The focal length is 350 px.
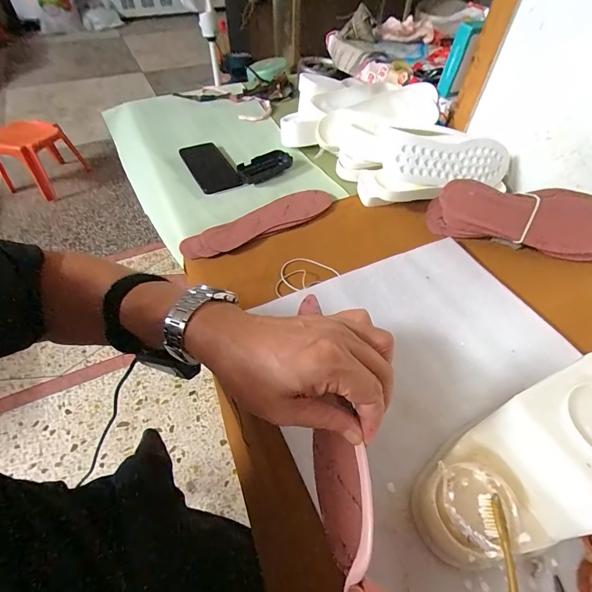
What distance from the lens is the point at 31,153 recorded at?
5.339ft

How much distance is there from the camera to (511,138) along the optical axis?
63.5 centimetres

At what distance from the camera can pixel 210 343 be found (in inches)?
9.92

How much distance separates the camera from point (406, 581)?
290 millimetres

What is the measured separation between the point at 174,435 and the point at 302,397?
3.131 feet

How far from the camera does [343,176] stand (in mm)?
686

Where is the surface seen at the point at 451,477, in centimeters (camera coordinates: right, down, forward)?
(13.6, 15.9, 30.3)

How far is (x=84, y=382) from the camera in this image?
3.714ft

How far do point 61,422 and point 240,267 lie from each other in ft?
3.09

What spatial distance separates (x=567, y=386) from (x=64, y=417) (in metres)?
1.26

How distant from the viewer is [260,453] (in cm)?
40.5

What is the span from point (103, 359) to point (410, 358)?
3.651 feet

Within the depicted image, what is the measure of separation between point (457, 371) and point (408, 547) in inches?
7.82

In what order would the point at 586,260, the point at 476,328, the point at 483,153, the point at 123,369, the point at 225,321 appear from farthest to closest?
the point at 123,369, the point at 483,153, the point at 586,260, the point at 476,328, the point at 225,321

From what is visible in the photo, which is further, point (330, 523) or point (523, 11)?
point (523, 11)

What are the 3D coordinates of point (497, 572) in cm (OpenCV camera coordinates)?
(17.0, 23.4, 29.3)

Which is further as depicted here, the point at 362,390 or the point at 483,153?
the point at 483,153

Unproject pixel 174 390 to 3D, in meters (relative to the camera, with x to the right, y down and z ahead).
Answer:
(-0.395, 0.308, 1.130)

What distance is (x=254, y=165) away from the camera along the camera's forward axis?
0.68 meters

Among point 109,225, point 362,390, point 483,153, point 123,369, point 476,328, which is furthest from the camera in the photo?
point 109,225

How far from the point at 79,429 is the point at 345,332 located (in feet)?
3.69

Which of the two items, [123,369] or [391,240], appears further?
[123,369]

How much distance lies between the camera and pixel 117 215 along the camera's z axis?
1.61m
